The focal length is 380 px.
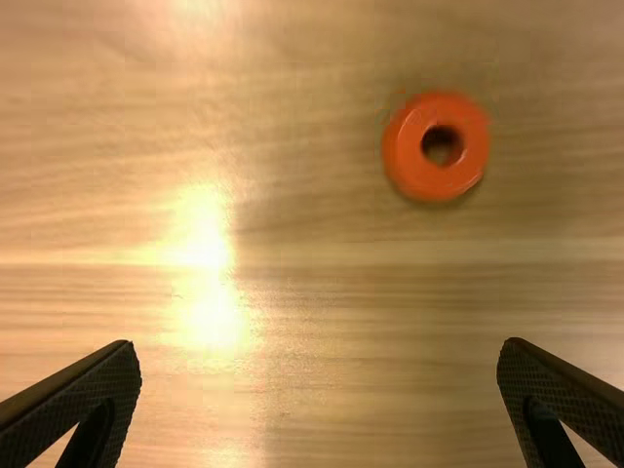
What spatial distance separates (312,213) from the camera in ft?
0.560

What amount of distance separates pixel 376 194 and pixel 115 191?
116 mm

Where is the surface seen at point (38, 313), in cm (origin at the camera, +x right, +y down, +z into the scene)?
(-13.0, 3.8, 17.7)

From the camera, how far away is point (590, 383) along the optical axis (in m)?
0.065

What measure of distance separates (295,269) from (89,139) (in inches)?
4.19

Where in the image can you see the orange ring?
[436, 146]

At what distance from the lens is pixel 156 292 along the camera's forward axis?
176 millimetres

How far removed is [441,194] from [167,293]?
12.9cm

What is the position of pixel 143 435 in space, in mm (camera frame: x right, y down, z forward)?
(-86, 102, 189)

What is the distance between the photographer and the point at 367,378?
185 millimetres

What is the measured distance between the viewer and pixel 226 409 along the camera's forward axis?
0.187 m

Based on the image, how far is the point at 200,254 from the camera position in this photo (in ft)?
0.569

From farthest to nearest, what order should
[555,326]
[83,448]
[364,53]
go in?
[555,326] > [364,53] > [83,448]

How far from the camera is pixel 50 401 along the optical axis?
0.062 metres

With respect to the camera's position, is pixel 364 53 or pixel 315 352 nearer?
pixel 364 53

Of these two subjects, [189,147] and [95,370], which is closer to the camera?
[95,370]

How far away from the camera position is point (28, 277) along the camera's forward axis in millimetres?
174

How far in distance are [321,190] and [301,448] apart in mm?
130
